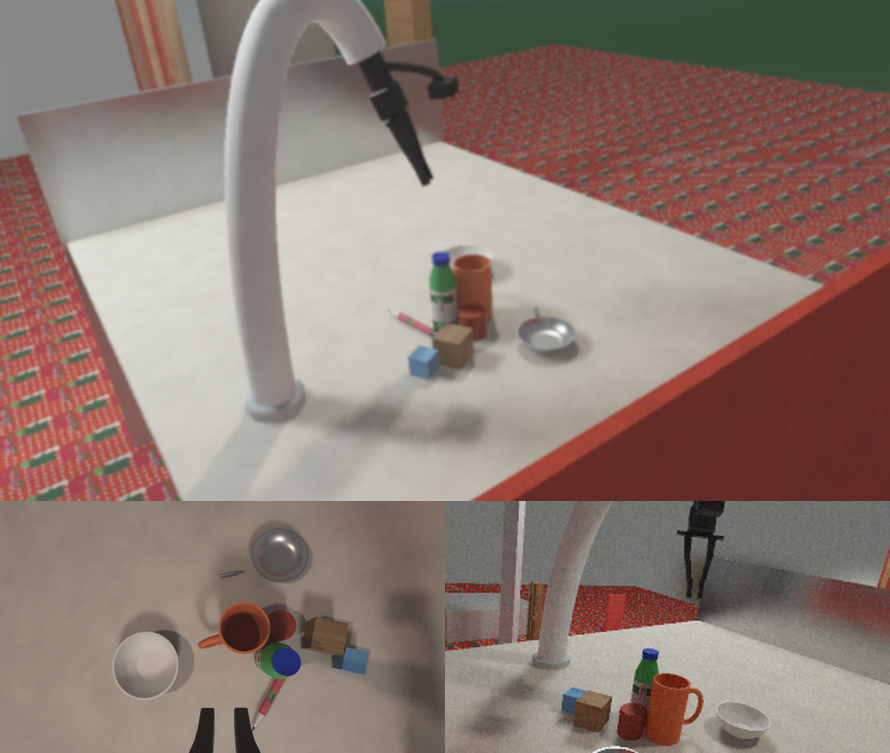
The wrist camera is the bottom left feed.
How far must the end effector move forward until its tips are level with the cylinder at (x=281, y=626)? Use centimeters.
20.7cm ahead.

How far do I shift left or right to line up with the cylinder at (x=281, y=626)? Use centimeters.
About 8.8cm to the right, I think.

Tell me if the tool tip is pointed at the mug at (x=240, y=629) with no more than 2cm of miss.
no

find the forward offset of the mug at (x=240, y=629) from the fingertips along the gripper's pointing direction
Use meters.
I'd say 0.252m.

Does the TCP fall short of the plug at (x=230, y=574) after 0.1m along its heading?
yes

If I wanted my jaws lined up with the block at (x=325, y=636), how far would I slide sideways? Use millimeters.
My estimate is 152mm to the right.

